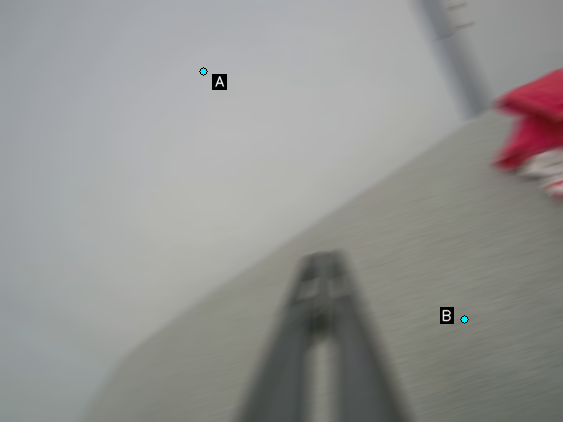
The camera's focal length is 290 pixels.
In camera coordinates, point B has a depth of 18.7 centimetres.
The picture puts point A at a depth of 56.2 centimetres.
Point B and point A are 57.1 centimetres apart.
